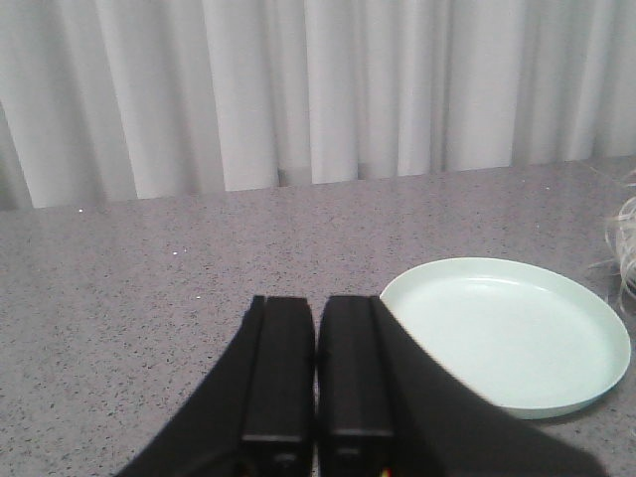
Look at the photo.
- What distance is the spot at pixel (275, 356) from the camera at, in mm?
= 88
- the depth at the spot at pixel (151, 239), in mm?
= 607
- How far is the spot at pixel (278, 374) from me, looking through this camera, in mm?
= 83
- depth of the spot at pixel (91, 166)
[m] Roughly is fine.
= 0.74
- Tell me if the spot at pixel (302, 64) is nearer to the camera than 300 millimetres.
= no
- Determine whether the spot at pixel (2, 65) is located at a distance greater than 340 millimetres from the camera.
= yes
